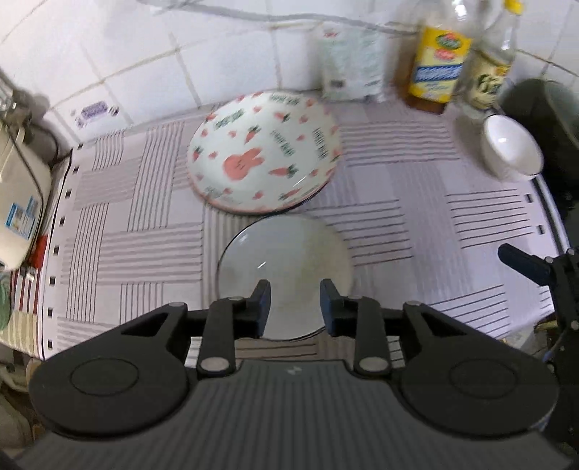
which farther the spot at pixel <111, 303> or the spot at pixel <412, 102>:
the spot at pixel <412, 102>
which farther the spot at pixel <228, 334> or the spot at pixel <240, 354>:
the spot at pixel <240, 354>
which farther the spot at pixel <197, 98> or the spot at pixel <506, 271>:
the spot at pixel <197, 98>
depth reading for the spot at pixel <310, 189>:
303 mm
